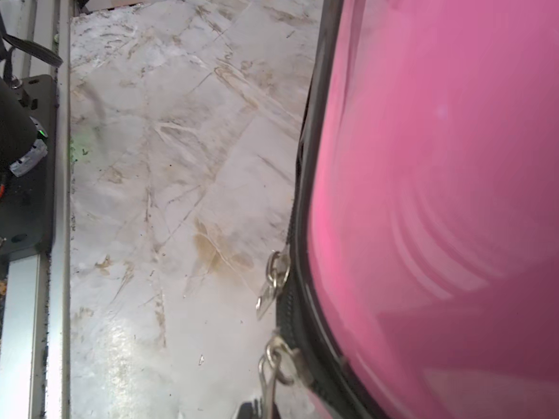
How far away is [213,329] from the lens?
203 millimetres

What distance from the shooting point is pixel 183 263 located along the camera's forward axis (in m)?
0.229

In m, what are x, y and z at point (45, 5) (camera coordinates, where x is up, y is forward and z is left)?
(0.250, 0.423, 0.310)

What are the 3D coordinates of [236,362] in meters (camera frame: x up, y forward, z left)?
(-0.090, 0.193, 0.027)

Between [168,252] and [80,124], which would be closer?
[168,252]

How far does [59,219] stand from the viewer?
246mm

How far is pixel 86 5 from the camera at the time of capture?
0.482m

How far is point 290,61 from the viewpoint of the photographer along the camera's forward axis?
0.370m

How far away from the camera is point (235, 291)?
218 millimetres

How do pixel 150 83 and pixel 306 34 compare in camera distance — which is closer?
pixel 150 83

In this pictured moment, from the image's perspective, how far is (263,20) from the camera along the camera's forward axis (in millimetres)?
417

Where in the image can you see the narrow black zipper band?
[302,230]

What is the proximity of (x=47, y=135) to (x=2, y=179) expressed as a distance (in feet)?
0.173

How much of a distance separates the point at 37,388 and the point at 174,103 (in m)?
0.252

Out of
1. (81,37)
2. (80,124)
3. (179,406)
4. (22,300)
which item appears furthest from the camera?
(81,37)

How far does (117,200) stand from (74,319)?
94 millimetres

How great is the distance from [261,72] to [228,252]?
207 millimetres

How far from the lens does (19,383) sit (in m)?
0.180
